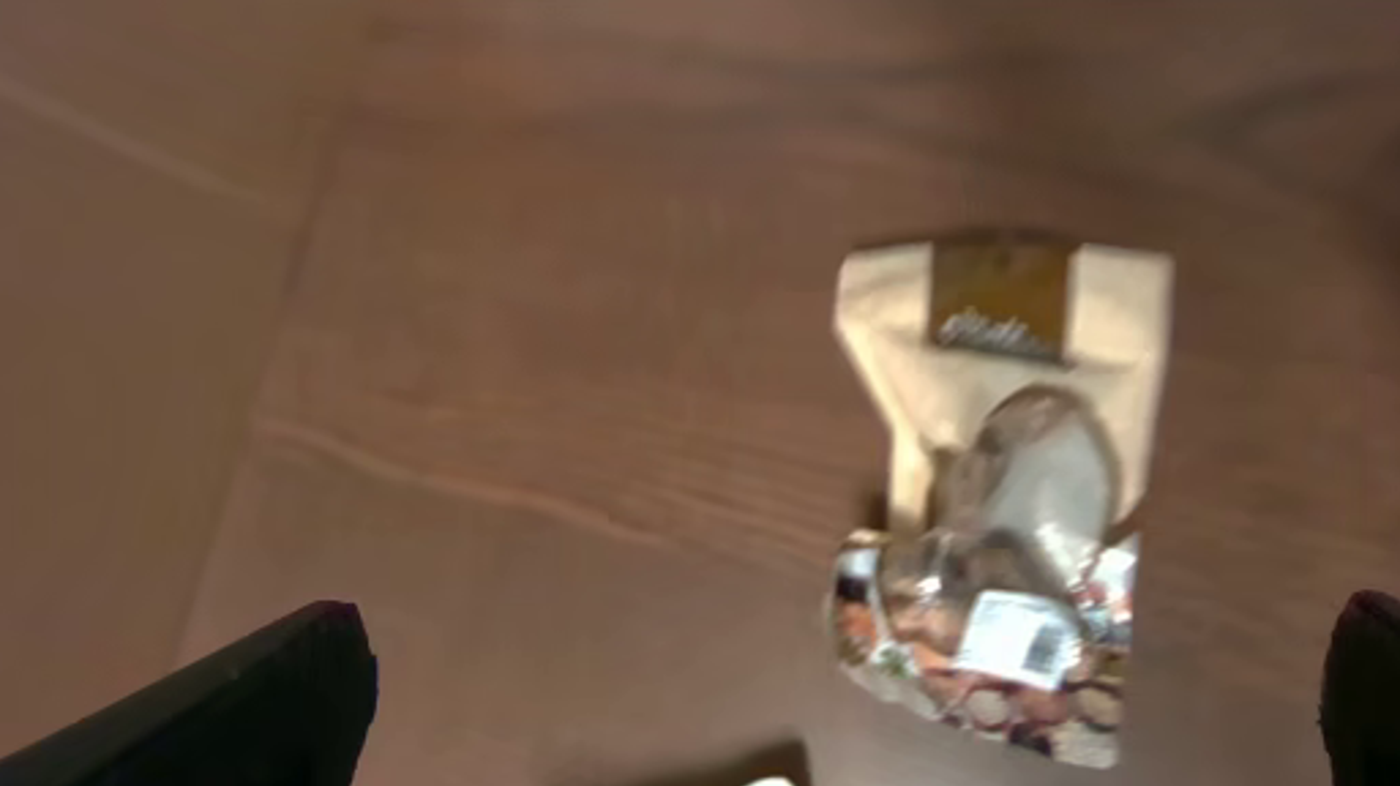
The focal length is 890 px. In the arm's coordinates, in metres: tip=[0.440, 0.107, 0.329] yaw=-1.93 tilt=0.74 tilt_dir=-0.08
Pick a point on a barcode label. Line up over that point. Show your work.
Barcode label: at (1016, 645)
Spot straight below the gripper: (954, 594)
Offset right in the picture ≈ 0.024 m
Offset up in the picture ≈ -0.021 m
Picture right, in the arm's axes = (cos(yaw), sin(yaw)) = (cos(-1.93), sin(-1.93)) = (-0.352, -0.936)
Picture up, in the arm's axes = (-sin(yaw), cos(yaw)) = (0.936, -0.352)
Move = offset right · picture right + offset up · picture up = 0.024 · (-0.352, -0.936) + (-0.021) · (0.936, -0.352) = (-0.028, -0.015) m
Target = tip + move = (0.440, 0.107) + (-0.028, -0.015) = (0.412, 0.092) m
Length of the move = √((-0.028)² + (-0.015)²) = 0.032 m
Lined up already (within 0.02 m)? 0.032 ≥ 0.02, so no
